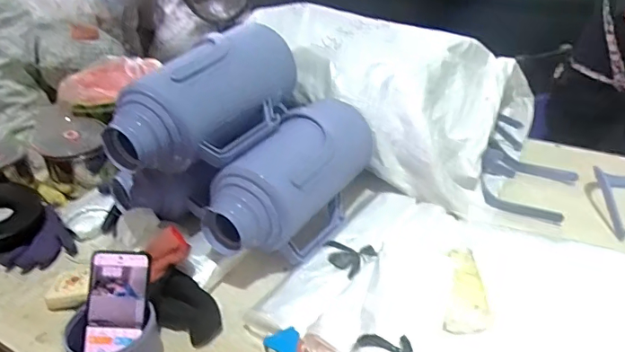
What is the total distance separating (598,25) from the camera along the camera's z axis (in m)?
1.31

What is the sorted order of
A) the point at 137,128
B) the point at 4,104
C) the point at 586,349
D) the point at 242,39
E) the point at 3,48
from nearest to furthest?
the point at 586,349 < the point at 137,128 < the point at 242,39 < the point at 3,48 < the point at 4,104

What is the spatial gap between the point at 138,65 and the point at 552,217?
92.3 cm

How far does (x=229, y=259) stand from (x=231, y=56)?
337 millimetres

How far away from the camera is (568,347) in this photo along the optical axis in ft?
2.06

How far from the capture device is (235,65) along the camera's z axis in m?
0.85

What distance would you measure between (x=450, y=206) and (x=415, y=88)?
226 millimetres

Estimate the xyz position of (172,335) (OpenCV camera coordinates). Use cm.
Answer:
(-19.5, 22.2, 70.1)

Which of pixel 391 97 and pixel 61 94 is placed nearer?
pixel 391 97

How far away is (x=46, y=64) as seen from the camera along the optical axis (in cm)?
232.8

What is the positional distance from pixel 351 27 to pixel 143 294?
2.419 ft

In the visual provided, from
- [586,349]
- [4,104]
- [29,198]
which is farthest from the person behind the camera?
[4,104]

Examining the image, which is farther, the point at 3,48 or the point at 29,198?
the point at 3,48

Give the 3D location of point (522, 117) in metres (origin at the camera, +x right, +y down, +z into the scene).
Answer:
(0.513, -0.144, 1.230)

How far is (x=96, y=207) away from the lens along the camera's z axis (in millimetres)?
943

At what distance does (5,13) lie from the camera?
6.416 feet

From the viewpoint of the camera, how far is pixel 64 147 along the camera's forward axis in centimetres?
98.3

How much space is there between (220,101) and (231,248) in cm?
23.8

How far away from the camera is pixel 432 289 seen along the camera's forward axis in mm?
706

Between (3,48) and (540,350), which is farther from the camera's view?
(3,48)

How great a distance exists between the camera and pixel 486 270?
0.74 meters

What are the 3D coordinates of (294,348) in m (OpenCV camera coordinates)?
(-0.021, 0.207, 0.604)

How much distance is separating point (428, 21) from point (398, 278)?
7.619ft
